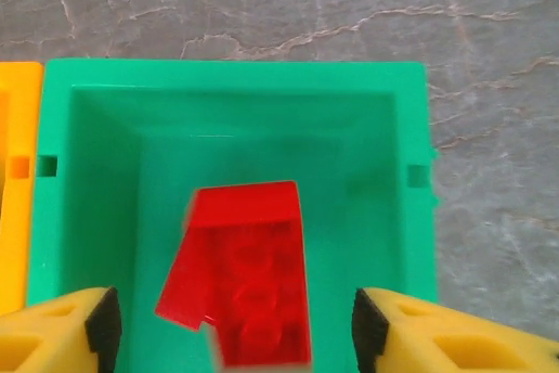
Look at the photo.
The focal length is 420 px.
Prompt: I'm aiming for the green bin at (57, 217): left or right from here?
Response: left

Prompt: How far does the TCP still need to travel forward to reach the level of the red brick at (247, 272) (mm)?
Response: 53 mm

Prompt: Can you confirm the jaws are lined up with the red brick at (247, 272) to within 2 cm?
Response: no

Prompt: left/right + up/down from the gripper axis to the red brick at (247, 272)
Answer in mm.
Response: right: 4 mm, down: 38 mm

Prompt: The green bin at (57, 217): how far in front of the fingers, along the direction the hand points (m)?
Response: 0.037 m

